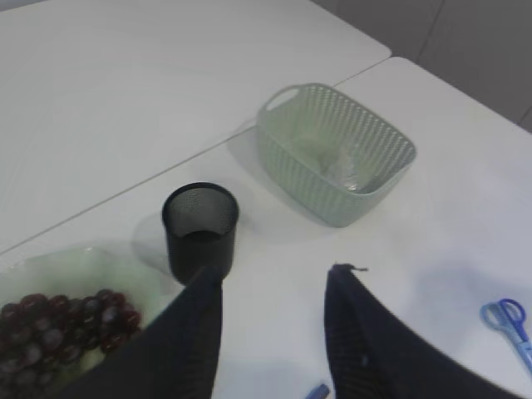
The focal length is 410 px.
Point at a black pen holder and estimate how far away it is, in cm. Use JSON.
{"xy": [200, 228], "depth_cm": 52.8}
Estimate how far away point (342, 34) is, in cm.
92.5
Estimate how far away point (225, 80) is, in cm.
77.3
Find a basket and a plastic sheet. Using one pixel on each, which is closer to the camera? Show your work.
Basket: at (333, 212), depth ≈ 54.2 cm
Plastic sheet: at (345, 170), depth ≈ 61.8 cm
Depths: 54.2 < 61.8
Closer to the camera: basket
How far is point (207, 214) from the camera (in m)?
0.506
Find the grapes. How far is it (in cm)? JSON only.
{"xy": [58, 324], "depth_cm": 37.5}
